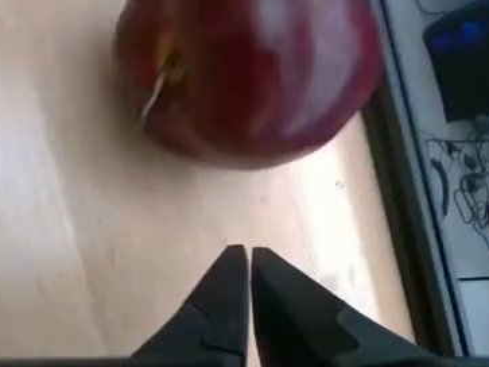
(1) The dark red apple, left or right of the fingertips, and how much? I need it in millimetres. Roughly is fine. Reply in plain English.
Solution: Close to 1 mm to the left.
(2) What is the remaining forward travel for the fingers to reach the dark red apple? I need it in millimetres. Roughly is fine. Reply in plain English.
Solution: The dark red apple: 19 mm.
